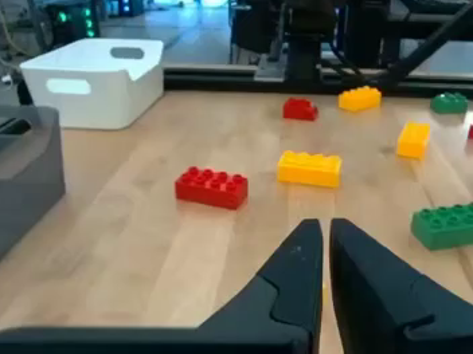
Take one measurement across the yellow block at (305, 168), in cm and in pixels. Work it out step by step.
Physical span ≈ 6.3 cm
Edge pixels: (277, 166), (338, 172)
Span in pixels = √((338 − 277)² + (172 − 166)²) = 61 px
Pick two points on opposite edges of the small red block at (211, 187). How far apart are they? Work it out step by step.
Physical span ≈ 6.8 cm
Edge pixels: (177, 181), (247, 194)
Span in pixels = √((247 − 177)² + (194 − 181)²) = 71 px
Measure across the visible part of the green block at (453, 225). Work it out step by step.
Physical span ≈ 3.4 cm
Edge pixels: (451, 207), (456, 245)
Span in pixels = √((456 − 451)² + (245 − 207)²) = 38 px
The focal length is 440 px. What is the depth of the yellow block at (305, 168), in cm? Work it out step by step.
Distance from the camera = focal length × physical span ÷ span in pixels = 440 × 6.3 ÷ 61 = 45.4 cm
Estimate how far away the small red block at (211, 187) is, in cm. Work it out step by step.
Distance from the camera = focal length × physical span ÷ span in pixels = 440 × 6.8 ÷ 71 = 42.1 cm
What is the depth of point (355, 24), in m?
0.999
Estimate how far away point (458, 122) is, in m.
0.622
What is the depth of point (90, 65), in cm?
68.3
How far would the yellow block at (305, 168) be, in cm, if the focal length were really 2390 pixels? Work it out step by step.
Distance from the camera = focal length × physical span ÷ span in pixels = 2390 × 6.3 ÷ 61 = 246.8 cm
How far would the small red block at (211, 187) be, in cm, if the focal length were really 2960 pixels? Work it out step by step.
Distance from the camera = focal length × physical span ÷ span in pixels = 2960 × 6.8 ÷ 71 = 283.5 cm
